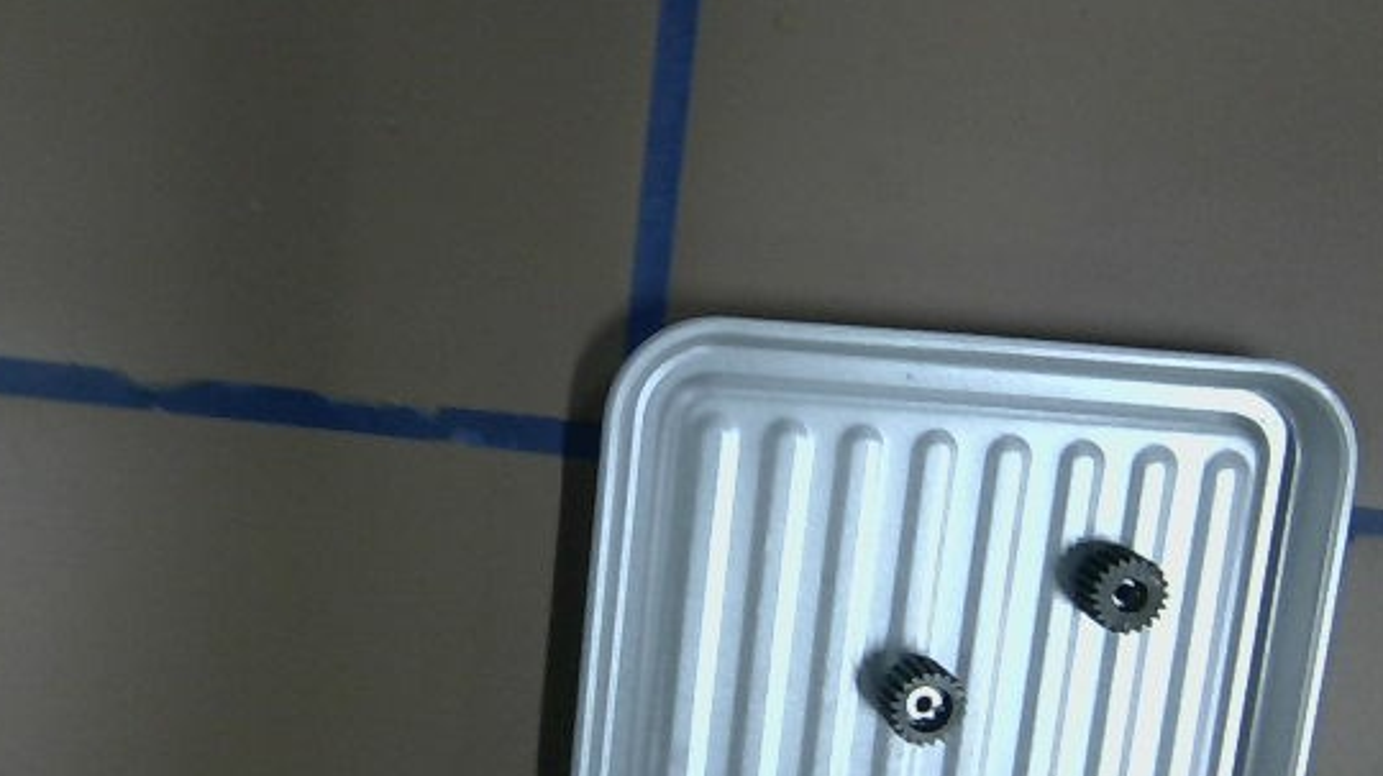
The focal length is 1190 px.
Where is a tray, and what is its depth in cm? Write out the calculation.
Location: (954, 352)
Edge pixels: (582, 674), (1310, 732)
Size in the image = √((1310 - 582)² + (732 - 674)²) = 730 px
Actual size ≈ 20.4 cm
Distance = focal length × actual size / size in the image = 1190 × 20.4 / 730 = 33.3 cm
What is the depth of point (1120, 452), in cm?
32.5
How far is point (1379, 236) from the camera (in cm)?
32.2
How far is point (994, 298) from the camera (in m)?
0.320
